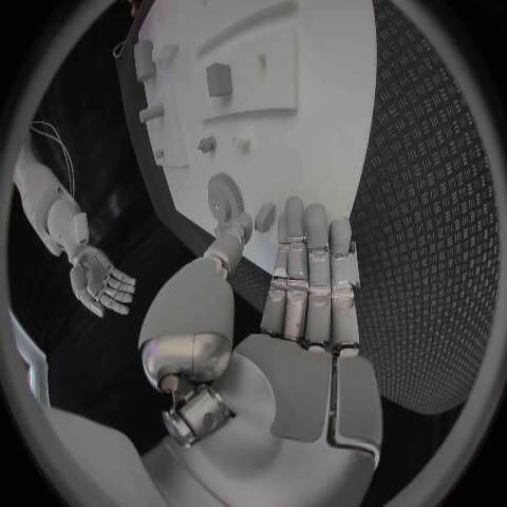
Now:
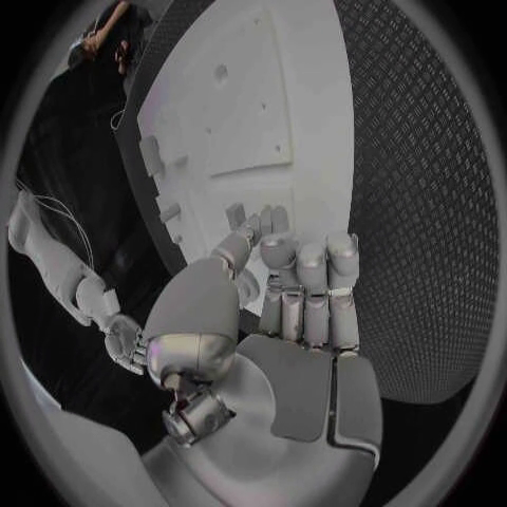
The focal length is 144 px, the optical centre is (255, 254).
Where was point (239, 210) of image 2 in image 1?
[223, 72]
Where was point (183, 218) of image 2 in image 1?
[166, 125]
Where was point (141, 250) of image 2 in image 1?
[133, 197]
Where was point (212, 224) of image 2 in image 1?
[195, 119]
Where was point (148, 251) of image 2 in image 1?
[141, 199]
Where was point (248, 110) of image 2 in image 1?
out of view
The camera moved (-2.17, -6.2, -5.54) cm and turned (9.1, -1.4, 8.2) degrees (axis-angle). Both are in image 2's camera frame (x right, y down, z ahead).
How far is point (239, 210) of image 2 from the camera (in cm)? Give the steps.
In image 1: (223, 72)
Lens distortion: too large to triangulate
Depth by eye ≈ 15.2 cm
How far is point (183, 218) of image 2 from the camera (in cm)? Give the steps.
In image 1: (166, 125)
Lens distortion: too large to triangulate
Depth by eye ≈ 24.3 cm
